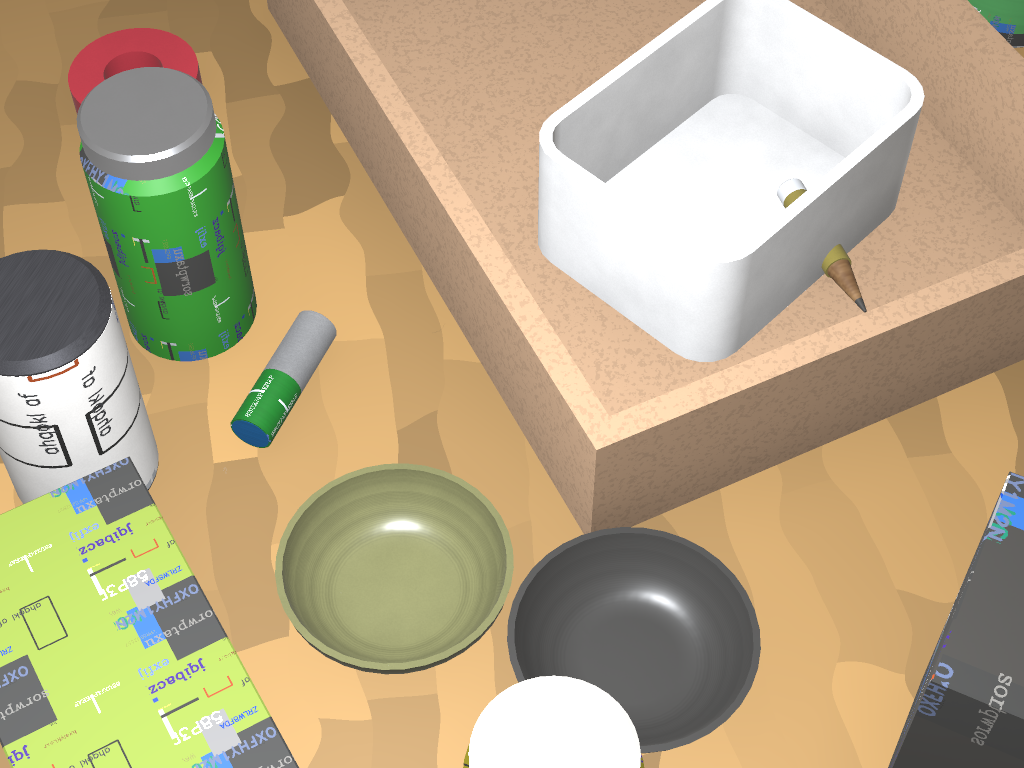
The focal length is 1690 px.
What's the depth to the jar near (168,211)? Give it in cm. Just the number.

73.2

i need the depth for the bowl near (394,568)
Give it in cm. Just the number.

74.9

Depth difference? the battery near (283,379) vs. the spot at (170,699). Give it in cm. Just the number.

15.2

